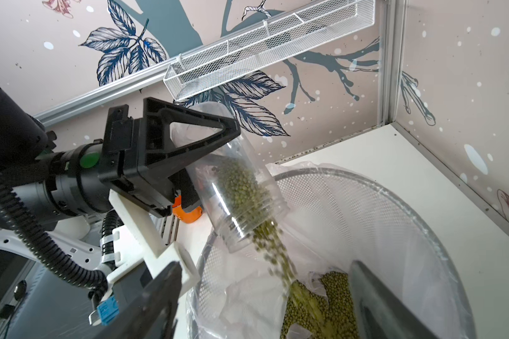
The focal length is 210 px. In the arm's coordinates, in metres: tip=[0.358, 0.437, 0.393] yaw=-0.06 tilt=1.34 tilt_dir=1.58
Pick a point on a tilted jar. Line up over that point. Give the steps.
Tilted jar: pixel (222, 174)
Spot straight below the gripper: below the picture
Gap right in the picture ≈ -0.042 m
Gap up in the picture ≈ 0.084 m
Picture right, in the arm's axes = (cos(yaw), sin(yaw)) = (cos(-0.06), sin(-0.06)) = (0.998, -0.060)
Picture up, in the arm's axes = (-sin(yaw), cos(yaw)) = (0.060, 0.998)
Move = gap right * picture right + gap up * picture up = -0.042 * (0.998, -0.060) + 0.084 * (0.060, 0.998) = (-0.037, 0.086) m
New position = tip + move = (0.358, 0.437) + (-0.037, 0.086) = (0.321, 0.523) m
Distance to move = sqrt((-0.037)^2 + 0.086^2) = 0.094 m
Lined up before the move (within 0.02 m)? 0.094 >= 0.02, so no
